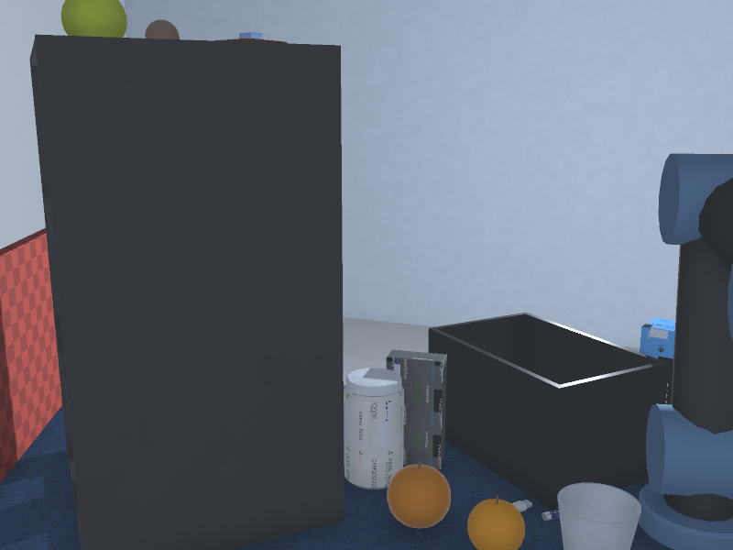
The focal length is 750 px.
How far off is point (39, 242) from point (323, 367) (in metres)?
0.612

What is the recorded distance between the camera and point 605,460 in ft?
3.317

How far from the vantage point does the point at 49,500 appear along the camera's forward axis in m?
1.006

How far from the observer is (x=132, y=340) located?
79.7 cm

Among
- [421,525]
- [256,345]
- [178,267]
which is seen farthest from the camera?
[421,525]

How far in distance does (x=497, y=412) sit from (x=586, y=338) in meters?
0.206

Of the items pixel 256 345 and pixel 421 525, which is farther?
pixel 421 525

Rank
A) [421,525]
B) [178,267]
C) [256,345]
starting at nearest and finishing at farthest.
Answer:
[178,267]
[256,345]
[421,525]

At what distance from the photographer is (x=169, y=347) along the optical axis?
0.815 metres

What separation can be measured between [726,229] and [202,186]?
1.815 feet

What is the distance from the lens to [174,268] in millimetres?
800

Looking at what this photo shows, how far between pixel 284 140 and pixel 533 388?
1.506 feet

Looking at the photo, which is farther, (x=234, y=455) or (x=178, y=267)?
(x=234, y=455)

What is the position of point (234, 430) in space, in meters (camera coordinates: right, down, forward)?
(-0.153, 0.179, 0.866)

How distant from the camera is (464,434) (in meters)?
1.140

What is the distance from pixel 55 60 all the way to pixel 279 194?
0.259 metres

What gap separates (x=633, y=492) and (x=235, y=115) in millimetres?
726

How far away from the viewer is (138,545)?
0.846 metres

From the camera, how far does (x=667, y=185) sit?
2.982 feet

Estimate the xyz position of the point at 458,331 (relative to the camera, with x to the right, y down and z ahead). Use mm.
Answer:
(150, 92, 1219)

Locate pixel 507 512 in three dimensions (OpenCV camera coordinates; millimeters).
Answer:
(162, 274, 865)

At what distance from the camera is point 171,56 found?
2.483ft
